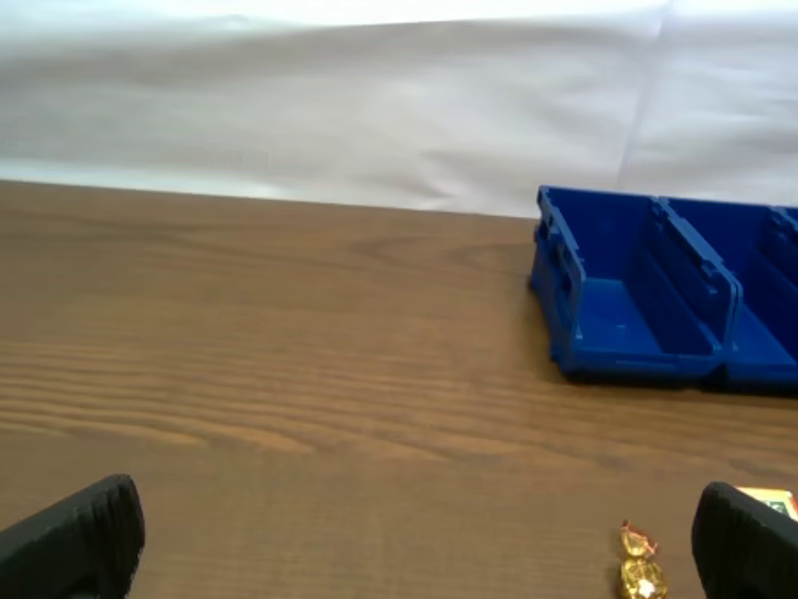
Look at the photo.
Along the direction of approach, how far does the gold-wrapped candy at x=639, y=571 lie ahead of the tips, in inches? Still 4.5 inches.
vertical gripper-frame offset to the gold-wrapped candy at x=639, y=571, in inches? Around 5.9 inches down, I think.
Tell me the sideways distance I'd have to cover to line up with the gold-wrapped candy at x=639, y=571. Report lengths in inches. Looks like 3.9 inches to the right.
